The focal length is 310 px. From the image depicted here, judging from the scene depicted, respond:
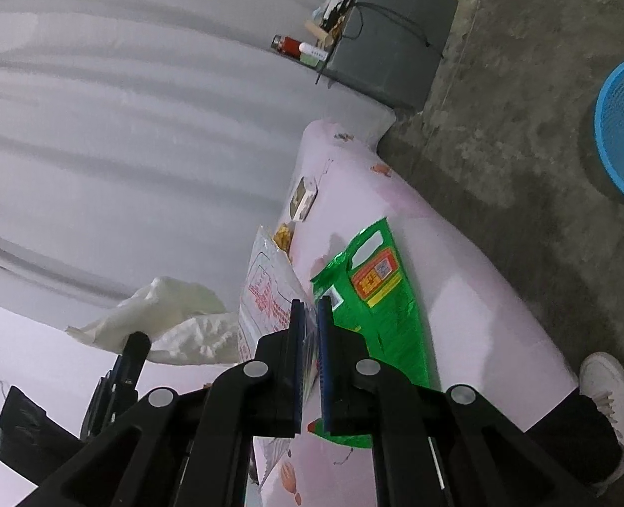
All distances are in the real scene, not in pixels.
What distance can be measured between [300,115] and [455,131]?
0.58m

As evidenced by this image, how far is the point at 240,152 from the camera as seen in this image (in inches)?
45.26

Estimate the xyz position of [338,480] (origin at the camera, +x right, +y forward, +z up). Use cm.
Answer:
(3.4, 30.5, -28.2)

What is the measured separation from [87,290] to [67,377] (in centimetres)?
52.7

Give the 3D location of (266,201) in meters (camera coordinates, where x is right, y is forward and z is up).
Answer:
(-0.197, 1.303, 0.222)

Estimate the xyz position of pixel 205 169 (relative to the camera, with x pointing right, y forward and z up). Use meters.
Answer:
(-0.434, 1.172, 0.338)

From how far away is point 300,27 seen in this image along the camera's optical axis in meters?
1.01

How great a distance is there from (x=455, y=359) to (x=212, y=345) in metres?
0.19

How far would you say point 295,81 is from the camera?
1.03 metres

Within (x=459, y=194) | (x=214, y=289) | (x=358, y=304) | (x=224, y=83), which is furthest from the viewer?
(x=214, y=289)

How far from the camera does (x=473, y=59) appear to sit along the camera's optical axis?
0.79m

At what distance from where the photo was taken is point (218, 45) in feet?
2.88

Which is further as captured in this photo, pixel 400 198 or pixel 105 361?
pixel 105 361

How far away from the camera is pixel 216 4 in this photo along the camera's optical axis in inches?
34.34

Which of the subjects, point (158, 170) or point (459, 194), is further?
point (158, 170)

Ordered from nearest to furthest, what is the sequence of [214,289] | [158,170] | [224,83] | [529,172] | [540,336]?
[540,336] → [529,172] → [224,83] → [158,170] → [214,289]

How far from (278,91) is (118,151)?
0.69 metres

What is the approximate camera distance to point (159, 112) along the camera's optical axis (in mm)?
961

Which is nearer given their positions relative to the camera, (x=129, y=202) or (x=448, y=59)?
(x=448, y=59)

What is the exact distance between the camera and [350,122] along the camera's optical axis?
1.19 meters

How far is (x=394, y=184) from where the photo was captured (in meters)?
0.43

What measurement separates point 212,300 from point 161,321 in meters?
0.05

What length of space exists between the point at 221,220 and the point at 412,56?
1.02m
